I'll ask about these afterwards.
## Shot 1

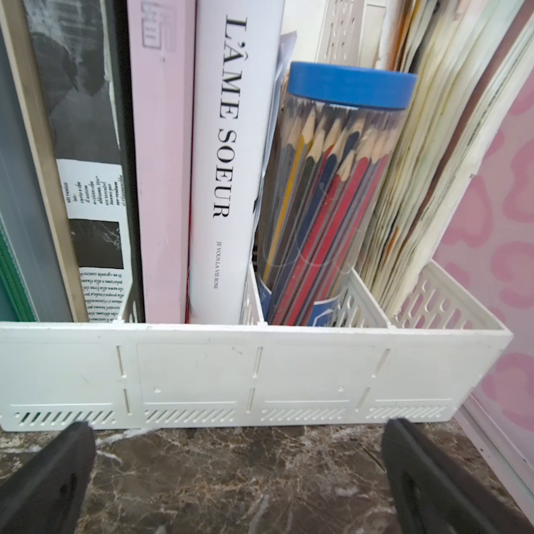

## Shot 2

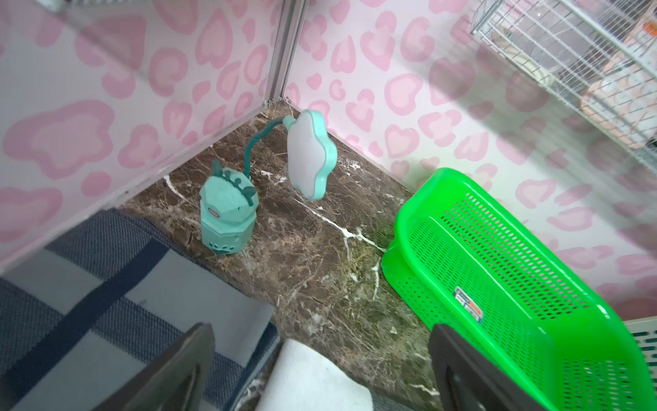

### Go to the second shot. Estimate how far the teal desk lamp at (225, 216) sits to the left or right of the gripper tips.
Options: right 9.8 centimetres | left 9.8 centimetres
left 9.8 centimetres

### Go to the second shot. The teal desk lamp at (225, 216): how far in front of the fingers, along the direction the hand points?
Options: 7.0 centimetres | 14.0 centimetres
14.0 centimetres

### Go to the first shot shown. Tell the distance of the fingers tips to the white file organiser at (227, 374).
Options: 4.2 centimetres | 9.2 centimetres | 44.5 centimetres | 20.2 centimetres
9.2 centimetres

